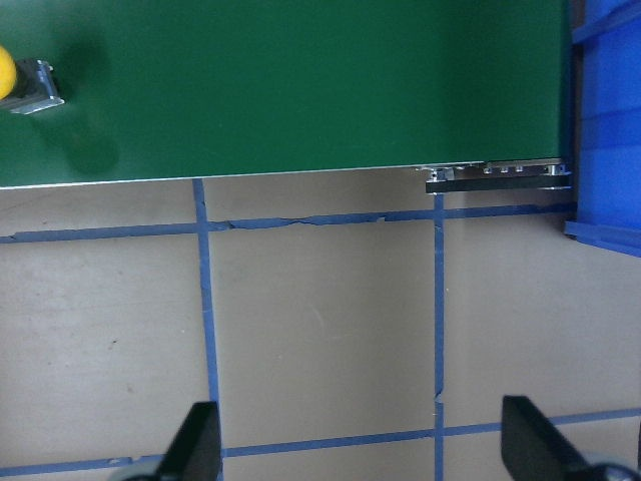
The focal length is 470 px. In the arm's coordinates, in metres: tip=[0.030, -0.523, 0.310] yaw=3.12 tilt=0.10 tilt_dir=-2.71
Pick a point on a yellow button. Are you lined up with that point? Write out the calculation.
Yellow button: pixel (7, 65)
Spot straight below the gripper: (307, 276)
Error right in the picture ≈ -0.208 m
Error up in the picture ≈ 0.172 m
Picture right, in the arm's axes = (cos(yaw), sin(yaw)) = (cos(3.12), sin(3.12)) = (-1.000, 0.022)
Picture up, in the arm's axes = (-sin(yaw), cos(yaw)) = (-0.022, -1.000)
Move = error right × picture right + error up × picture up = -0.208 × (-1.000, 0.022) + 0.172 × (-0.022, -1.000) = (0.204, -0.177) m
Target = tip + move = (0.030, -0.523) + (0.204, -0.177) = (0.234, -0.700) m
Length of the move = √(0.204² + (-0.177)²) = 0.270 m
Lined up (within 0.02 m)? 0.270 ≥ 0.02, so no
